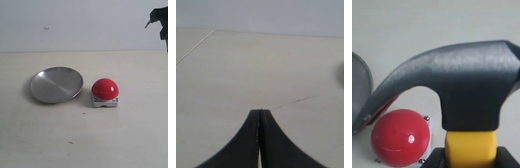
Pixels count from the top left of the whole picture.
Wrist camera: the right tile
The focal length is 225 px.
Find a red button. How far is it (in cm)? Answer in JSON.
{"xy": [400, 137], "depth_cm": 33.6}
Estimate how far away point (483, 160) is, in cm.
10.2
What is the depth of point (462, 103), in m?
0.10
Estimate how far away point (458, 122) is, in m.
0.10
